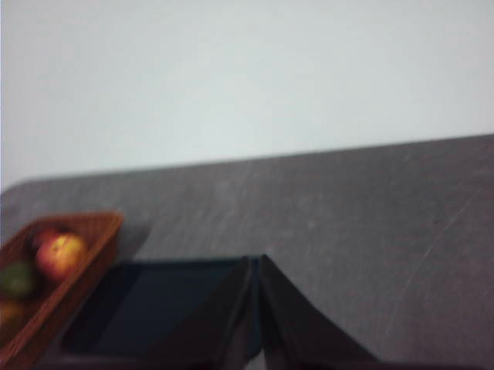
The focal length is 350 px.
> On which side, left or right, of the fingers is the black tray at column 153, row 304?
left
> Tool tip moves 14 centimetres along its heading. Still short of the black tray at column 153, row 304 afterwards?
yes
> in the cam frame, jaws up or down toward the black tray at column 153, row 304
down
